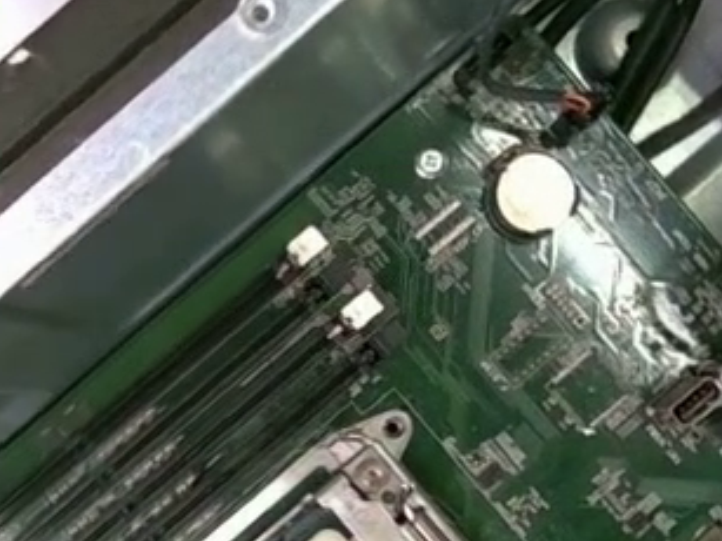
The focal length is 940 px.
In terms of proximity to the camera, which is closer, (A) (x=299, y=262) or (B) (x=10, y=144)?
(B) (x=10, y=144)

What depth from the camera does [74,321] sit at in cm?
18.3

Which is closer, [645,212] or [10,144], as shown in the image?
[10,144]

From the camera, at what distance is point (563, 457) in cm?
24.7

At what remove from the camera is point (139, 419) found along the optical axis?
238 mm

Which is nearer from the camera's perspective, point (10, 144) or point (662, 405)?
point (10, 144)

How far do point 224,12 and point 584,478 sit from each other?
7.25 inches

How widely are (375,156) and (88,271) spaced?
0.361ft

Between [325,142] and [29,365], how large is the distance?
8.8cm

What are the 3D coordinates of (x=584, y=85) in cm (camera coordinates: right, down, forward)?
(5.8, -4.8, 26.0)

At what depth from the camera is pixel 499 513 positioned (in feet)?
0.802

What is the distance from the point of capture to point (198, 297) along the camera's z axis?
9.53 inches

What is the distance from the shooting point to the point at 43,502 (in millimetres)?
233

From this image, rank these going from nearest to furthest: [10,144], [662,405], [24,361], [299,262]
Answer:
[10,144], [24,361], [299,262], [662,405]

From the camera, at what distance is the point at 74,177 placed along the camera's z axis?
9.6cm

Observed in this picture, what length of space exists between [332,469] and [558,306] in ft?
0.239

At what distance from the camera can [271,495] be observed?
0.238 metres

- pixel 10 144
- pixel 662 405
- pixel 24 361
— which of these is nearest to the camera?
pixel 10 144

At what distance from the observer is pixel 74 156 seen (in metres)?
0.096

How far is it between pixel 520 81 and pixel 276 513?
0.130m

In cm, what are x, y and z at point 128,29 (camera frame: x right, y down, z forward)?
(-2.4, -2.4, 9.7)

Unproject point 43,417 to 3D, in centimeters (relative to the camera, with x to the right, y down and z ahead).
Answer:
(-8.3, 3.8, 23.5)

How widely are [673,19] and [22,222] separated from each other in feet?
0.720
